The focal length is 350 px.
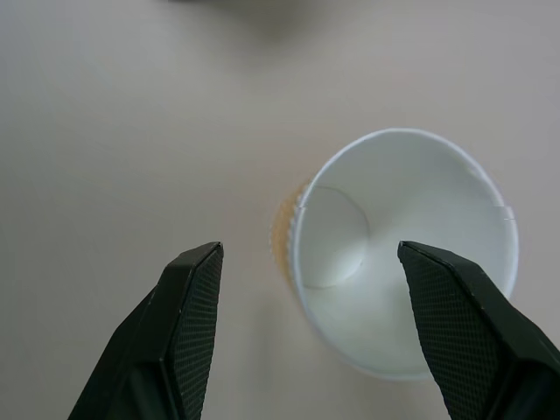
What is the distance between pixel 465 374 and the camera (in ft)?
0.225

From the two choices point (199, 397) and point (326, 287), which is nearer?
point (199, 397)

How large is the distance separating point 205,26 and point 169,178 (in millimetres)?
78

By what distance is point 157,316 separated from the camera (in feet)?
0.214

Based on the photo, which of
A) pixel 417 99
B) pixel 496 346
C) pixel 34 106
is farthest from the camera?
pixel 417 99

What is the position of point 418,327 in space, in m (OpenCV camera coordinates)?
(0.038, 0.031, 0.091)

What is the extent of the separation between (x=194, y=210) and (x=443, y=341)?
12.5 cm

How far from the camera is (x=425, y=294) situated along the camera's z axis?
3.39 inches

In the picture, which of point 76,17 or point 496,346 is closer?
point 496,346

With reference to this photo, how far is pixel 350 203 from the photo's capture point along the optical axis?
185 mm

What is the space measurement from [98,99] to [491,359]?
17.7 centimetres

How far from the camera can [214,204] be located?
0.172 meters

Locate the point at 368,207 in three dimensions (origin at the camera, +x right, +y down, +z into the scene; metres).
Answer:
(0.049, -0.001, 0.182)

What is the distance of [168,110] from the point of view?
16.8 centimetres

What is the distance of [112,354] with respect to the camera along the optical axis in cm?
6.0

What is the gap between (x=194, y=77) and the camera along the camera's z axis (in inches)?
6.70

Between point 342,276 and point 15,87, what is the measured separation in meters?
0.180

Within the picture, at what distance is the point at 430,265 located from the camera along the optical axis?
0.276ft

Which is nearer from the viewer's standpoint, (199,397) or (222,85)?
(199,397)

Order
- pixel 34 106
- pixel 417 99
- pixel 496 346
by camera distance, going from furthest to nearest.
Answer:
pixel 417 99 → pixel 34 106 → pixel 496 346

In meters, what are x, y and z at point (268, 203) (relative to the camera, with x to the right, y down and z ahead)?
(-0.004, -0.004, 0.177)

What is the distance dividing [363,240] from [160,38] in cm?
14.6

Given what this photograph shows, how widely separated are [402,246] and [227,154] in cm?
10.3
